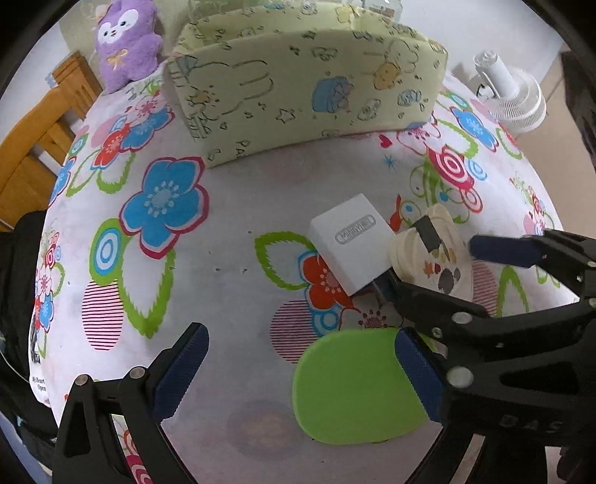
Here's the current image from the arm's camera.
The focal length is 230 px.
[request] Is the separation between the surface at x=272, y=343 and the camera under 2 in? (Y/N)
[reply] N
[request] Who's closer to the camera, the surface at x=459, y=321 or the surface at x=251, y=389? Reply in plain English.
[reply] Checking the surface at x=459, y=321 against the surface at x=251, y=389, the one with less depth is the surface at x=459, y=321.
[request] Can you measure the surface at x=316, y=236 to the surface at x=272, y=343? Reply in plain English.
[reply] Between the surface at x=316, y=236 and the surface at x=272, y=343, the distance is 2.6 in.
